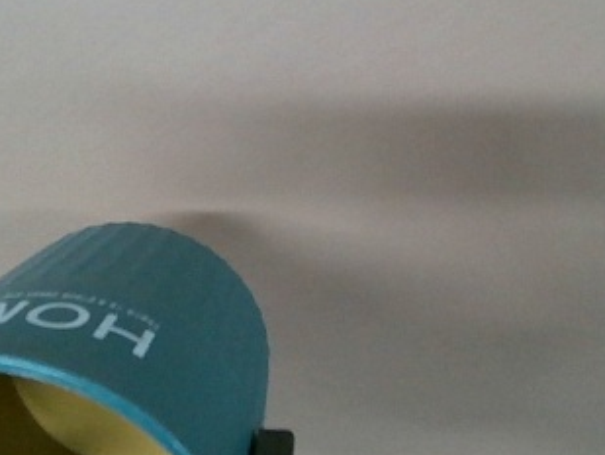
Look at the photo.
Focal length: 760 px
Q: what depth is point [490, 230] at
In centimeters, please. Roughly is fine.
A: About 25 cm.
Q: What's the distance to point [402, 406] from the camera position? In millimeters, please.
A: Estimated at 270 mm.
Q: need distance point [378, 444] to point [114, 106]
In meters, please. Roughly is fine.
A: About 0.15 m.
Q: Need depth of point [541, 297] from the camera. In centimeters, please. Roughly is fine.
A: Somewhere near 25 cm.
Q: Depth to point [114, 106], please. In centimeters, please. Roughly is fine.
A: Estimated at 24 cm.
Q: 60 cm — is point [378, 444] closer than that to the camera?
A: yep
